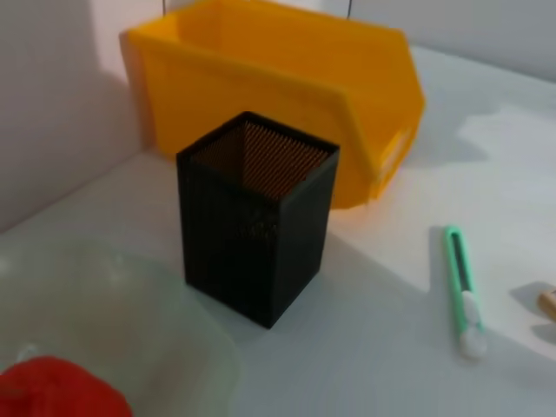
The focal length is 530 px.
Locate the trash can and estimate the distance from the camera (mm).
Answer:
(287, 87), 380 mm

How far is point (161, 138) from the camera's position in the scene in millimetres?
480

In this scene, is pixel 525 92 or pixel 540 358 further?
pixel 525 92

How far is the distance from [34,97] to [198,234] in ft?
0.537

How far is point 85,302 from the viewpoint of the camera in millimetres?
335

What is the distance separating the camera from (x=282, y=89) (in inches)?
15.13

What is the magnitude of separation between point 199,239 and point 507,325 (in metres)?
0.218

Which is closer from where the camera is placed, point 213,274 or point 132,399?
point 132,399

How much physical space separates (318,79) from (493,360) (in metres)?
0.294

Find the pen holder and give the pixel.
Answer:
[254,218]

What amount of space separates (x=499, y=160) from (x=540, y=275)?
0.551 ft

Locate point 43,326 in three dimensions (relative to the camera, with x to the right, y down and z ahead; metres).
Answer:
(-0.139, 0.071, 0.326)

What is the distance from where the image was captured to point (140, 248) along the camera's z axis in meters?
0.399

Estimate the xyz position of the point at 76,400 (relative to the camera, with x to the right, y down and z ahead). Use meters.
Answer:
(-0.089, 0.086, 0.243)

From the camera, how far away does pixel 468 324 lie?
1.137 feet

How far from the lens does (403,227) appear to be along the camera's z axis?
44.3 centimetres

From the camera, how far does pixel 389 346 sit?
0.343 m

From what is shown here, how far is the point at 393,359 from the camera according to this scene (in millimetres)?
335

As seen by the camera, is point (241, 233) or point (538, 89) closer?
point (241, 233)
